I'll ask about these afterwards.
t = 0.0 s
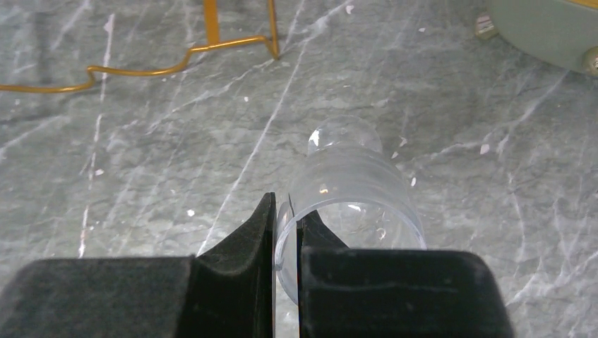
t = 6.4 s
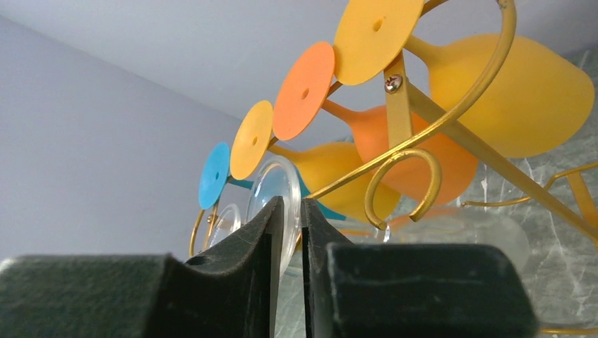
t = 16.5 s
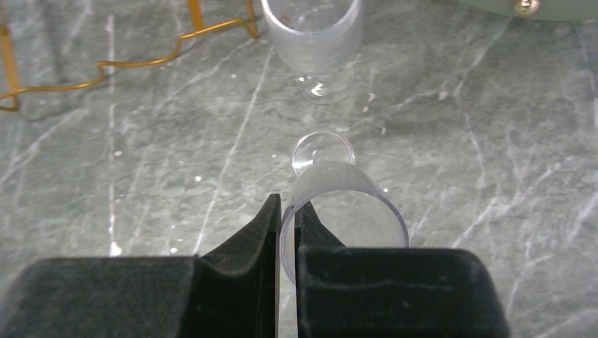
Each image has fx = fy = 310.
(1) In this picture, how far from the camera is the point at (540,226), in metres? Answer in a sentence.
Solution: In this image, the depth of the point at (540,226) is roughly 0.321 m.
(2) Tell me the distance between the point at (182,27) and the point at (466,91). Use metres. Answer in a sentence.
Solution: A string stretched from the point at (182,27) to the point at (466,91) would measure 0.341 m.
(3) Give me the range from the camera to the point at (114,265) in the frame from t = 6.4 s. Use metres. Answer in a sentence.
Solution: The point at (114,265) in the frame from t = 6.4 s has a depth from the camera of 0.034 m.
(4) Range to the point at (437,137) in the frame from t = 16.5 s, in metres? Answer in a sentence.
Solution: Seen from the camera, the point at (437,137) in the frame from t = 16.5 s lies at a depth of 0.335 m.
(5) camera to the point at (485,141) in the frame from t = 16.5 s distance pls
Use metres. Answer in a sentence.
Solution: Measured from the camera, the point at (485,141) in the frame from t = 16.5 s is 0.328 m away.
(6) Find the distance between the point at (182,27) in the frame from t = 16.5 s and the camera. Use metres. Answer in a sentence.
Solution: The camera sees the point at (182,27) in the frame from t = 16.5 s at a depth of 0.375 m.
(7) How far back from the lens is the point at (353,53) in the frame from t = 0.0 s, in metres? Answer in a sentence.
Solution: The point at (353,53) in the frame from t = 0.0 s is at a depth of 0.308 m.
